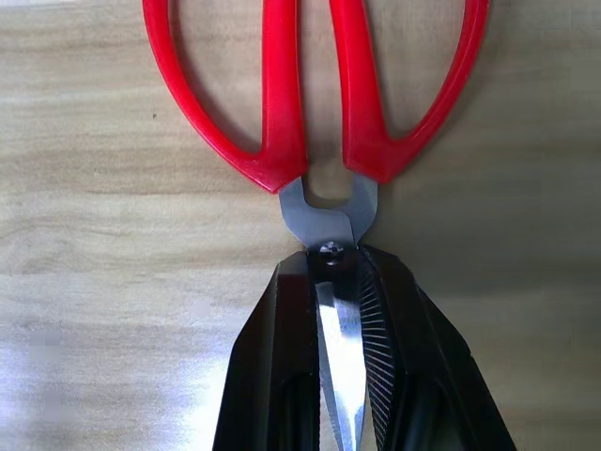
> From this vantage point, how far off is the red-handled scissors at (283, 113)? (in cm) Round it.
10 centimetres
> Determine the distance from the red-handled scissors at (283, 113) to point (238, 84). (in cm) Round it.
2 centimetres
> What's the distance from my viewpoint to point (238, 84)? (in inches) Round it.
4 inches
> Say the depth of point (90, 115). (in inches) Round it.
4 inches
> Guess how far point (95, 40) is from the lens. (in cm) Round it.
11 centimetres
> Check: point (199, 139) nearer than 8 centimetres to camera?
no
